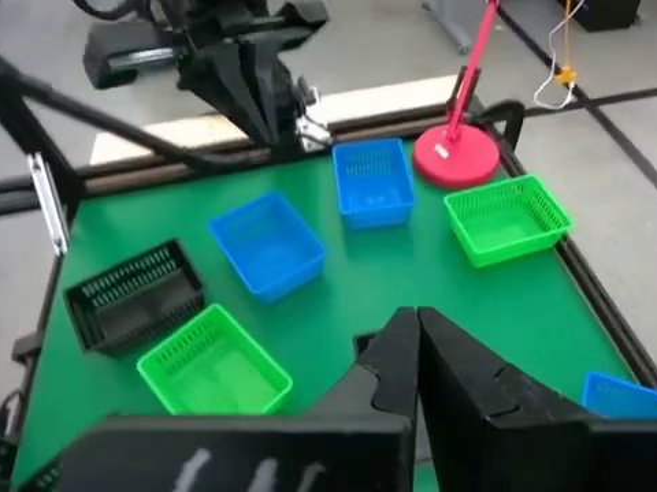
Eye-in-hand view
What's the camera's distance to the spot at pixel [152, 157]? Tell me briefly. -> Depth: 32.2 in.
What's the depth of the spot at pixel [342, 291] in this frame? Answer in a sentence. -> Its depth is about 24.3 in.
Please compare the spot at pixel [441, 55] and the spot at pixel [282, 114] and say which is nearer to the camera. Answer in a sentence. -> That would be the spot at pixel [282, 114].
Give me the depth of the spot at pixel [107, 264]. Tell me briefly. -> 27.3 in from the camera.
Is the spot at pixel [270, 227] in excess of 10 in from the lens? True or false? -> true
